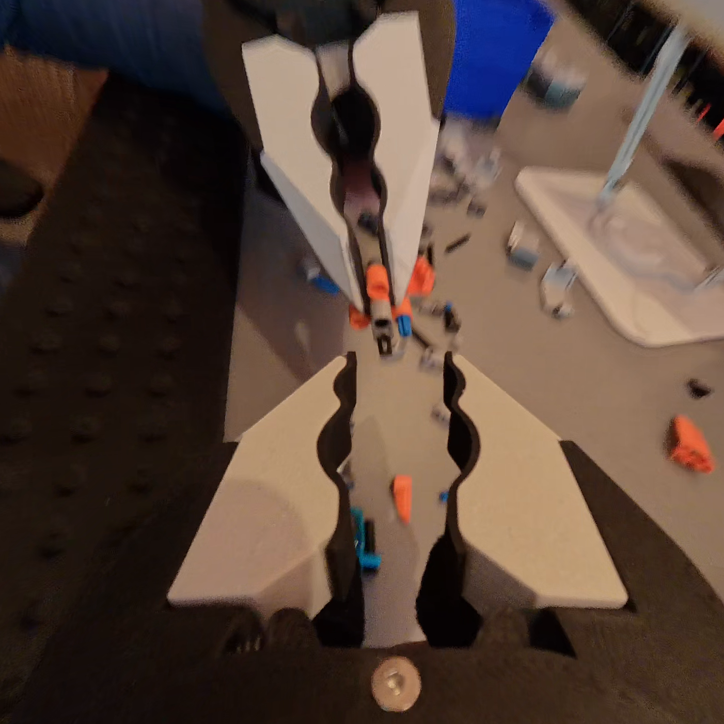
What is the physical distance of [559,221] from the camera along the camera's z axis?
38.4cm

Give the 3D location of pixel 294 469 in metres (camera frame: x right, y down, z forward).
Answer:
(-0.013, 0.022, 0.085)

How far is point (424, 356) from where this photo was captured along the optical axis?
25.2 cm

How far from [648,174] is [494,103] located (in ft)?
0.71

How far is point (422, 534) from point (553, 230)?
306 millimetres

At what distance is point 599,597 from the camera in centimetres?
5.7

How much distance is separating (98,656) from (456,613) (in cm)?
15.6

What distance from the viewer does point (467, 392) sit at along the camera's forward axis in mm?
108

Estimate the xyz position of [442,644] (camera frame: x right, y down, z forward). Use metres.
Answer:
(0.035, 0.121, 0.165)

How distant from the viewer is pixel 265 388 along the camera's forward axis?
0.742 feet

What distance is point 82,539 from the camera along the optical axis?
15.3cm

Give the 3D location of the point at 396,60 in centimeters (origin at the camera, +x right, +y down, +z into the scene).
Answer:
(1.3, -10.6, 15.7)

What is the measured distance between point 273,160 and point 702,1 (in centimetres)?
31.4

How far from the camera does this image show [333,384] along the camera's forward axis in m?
0.11

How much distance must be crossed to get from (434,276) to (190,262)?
0.527ft

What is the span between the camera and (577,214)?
15.77 inches

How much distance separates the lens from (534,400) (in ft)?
0.84
